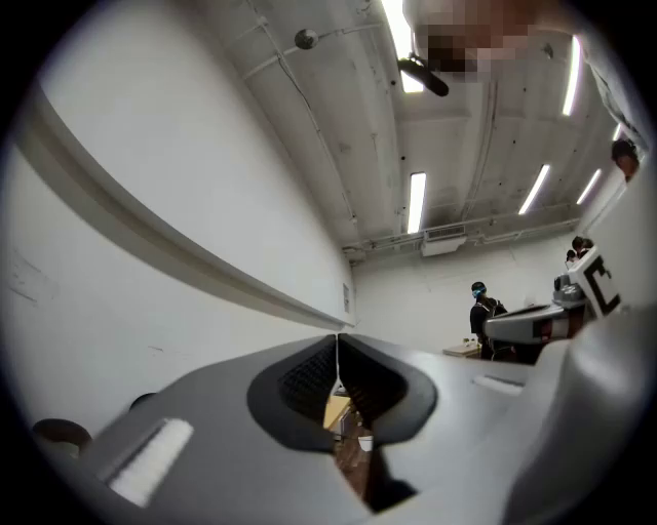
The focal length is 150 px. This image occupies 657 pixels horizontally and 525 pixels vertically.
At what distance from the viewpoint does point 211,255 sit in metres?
0.683

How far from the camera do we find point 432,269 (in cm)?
339.0

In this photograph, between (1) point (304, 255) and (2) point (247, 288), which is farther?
(1) point (304, 255)

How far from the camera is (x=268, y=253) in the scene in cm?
109.6

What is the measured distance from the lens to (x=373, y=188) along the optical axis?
237.3 centimetres

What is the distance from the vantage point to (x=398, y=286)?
3.515m

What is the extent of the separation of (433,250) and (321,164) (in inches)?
118.78

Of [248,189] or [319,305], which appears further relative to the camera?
[319,305]

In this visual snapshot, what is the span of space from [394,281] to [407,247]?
0.991m

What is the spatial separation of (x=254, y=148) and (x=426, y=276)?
3.988m

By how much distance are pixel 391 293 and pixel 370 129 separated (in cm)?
327.2

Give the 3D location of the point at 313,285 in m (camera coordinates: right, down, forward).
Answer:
(-0.198, 0.284, 1.720)

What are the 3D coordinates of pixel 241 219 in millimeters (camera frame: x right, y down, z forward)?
(-570, -260, 888)

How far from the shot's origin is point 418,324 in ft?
9.770

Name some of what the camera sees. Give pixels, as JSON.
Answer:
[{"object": "person", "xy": [482, 313]}, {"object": "yellow table", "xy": [336, 413]}]

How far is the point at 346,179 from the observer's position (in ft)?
7.383

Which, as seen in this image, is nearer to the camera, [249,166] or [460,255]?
[249,166]

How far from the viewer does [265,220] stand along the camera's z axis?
1123mm
